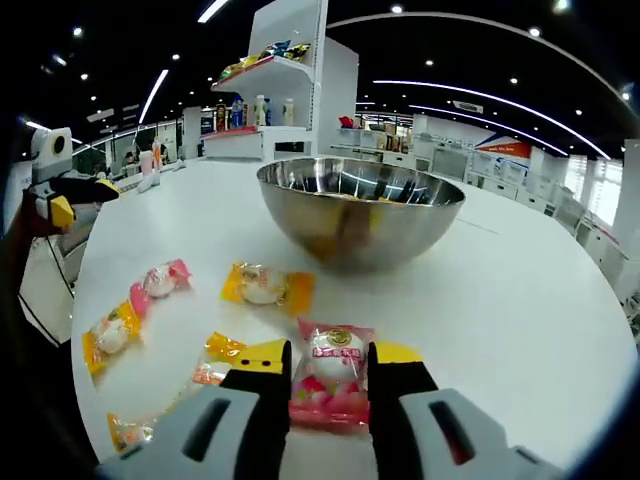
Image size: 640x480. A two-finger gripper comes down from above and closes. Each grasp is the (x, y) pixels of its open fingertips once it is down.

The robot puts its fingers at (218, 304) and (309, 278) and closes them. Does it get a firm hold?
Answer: No

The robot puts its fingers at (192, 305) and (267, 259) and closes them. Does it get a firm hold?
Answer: No

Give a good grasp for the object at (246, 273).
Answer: [[252, 330], [274, 263]]

